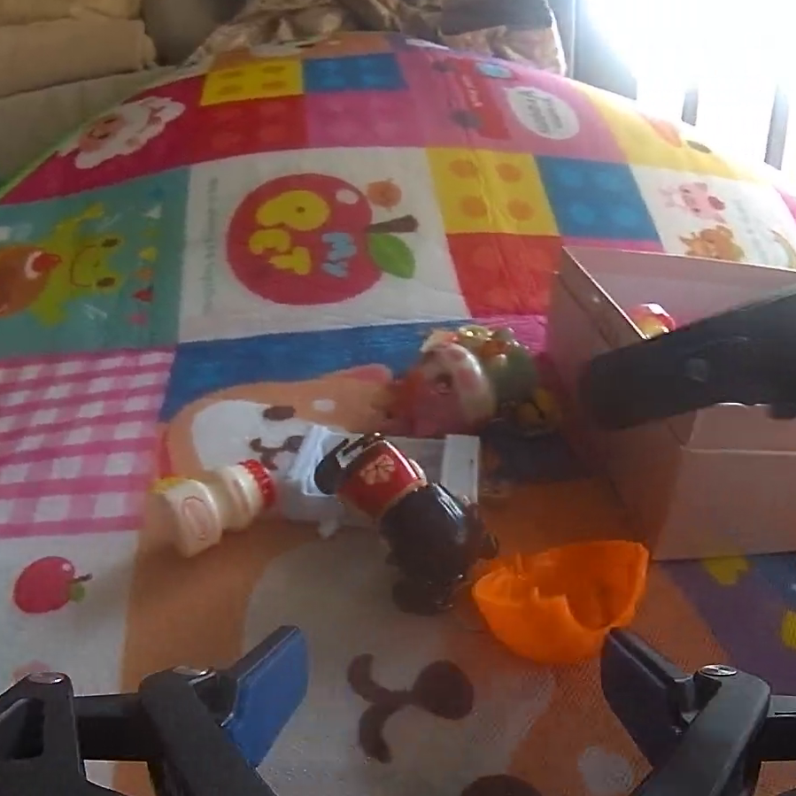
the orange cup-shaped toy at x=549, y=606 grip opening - 51 mm
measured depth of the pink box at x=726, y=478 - 224 mm
